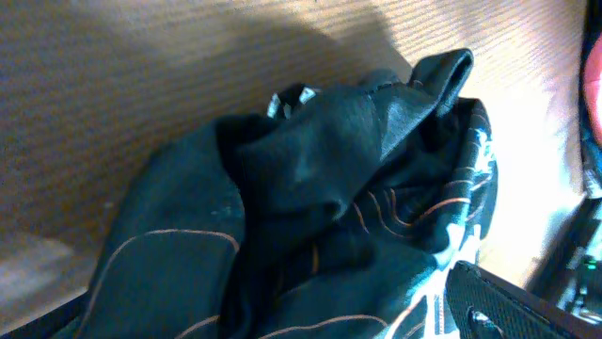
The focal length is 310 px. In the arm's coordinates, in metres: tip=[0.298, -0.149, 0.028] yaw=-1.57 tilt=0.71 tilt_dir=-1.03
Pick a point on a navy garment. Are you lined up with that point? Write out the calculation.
Navy garment: pixel (302, 217)
Spot straight below the gripper: (300, 278)
Offset right in the image ~ 0.002 m
Offset up in the image ~ 0.019 m
Image right, in the arm's axes = (cos(yaw), sin(yaw)) = (cos(-1.57), sin(-1.57)) = (0.001, -1.000)
Image up, in the arm's axes = (-sin(yaw), cos(yaw)) = (1.000, 0.001)
Move = offset right * image right + offset up * image up = 0.002 * (0.001, -1.000) + 0.019 * (1.000, 0.001) = (0.019, -0.002) m
Goal = tip + move = (0.298, -0.149) + (0.019, -0.002) = (0.317, -0.151) m
Length of the move = sqrt(0.019**2 + (-0.002)**2) = 0.019 m
Lined up (within 0.02 m)? 0.019 < 0.02, so yes
